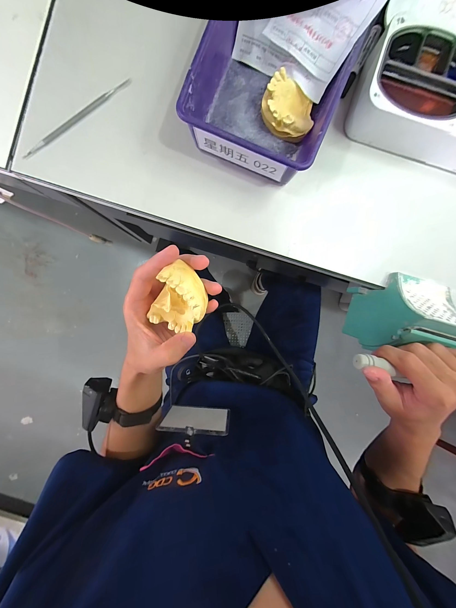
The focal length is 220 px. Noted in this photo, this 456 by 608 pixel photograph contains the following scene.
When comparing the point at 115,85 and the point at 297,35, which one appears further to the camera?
the point at 115,85

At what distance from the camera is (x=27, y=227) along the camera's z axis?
3.499 feet

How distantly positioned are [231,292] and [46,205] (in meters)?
0.954

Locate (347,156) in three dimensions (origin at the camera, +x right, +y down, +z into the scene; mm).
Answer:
(162, -200, 296)

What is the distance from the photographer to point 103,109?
28.7 centimetres

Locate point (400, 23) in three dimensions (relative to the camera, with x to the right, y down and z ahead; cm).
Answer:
(19.0, -30.8, 24.0)

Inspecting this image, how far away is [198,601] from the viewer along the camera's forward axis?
5.93 inches

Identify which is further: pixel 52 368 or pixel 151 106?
pixel 52 368

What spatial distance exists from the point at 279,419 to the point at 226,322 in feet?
1.361

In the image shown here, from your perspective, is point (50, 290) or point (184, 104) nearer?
point (184, 104)

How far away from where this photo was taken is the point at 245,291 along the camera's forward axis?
116.2 cm

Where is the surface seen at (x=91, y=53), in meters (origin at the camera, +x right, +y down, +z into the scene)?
(-0.180, -0.331, 0.289)

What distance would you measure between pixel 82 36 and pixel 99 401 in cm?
48.4

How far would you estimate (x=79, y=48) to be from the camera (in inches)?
11.37

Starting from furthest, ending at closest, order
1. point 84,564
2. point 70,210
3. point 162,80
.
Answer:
point 70,210 → point 162,80 → point 84,564

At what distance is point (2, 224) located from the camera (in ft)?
3.512

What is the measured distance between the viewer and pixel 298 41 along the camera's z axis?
0.250 meters

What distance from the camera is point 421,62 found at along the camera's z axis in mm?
266

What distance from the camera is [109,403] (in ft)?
0.984

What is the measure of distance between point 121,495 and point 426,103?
22.30 inches

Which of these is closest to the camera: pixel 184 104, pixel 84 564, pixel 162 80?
pixel 84 564

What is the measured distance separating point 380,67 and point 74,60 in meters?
0.380

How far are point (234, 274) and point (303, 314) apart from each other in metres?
0.628
